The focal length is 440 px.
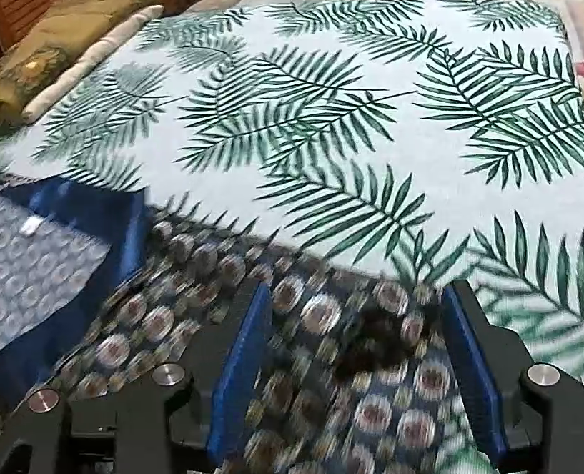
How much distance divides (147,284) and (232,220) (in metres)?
0.07

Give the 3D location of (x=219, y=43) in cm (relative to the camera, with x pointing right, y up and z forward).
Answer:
(-8.6, 21.1, 46.5)

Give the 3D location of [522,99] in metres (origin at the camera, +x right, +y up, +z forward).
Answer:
(0.167, 0.098, 0.285)

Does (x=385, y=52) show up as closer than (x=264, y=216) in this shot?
No

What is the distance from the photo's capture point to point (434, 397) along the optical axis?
0.557 feet

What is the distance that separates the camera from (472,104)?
0.29m

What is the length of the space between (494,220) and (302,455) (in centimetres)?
15.4

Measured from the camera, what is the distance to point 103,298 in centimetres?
22.0

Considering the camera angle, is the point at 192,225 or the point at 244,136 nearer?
the point at 192,225

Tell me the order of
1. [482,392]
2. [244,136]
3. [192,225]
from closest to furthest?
[482,392] → [192,225] → [244,136]

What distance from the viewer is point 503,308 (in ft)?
0.62

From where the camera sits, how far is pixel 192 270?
0.722ft

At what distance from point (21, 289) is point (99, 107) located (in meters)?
0.26

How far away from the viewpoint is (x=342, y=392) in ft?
0.59

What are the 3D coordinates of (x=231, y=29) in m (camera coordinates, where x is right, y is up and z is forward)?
(-0.077, 0.240, 0.486)

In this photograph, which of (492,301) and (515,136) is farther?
(515,136)

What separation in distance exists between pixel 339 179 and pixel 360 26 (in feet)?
0.77

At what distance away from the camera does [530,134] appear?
0.853 ft

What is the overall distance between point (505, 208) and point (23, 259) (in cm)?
29.8

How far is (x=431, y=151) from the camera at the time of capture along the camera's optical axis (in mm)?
271

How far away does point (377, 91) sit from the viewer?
328mm

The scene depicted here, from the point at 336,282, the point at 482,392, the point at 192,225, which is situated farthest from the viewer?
the point at 192,225

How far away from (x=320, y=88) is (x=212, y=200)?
0.14 metres
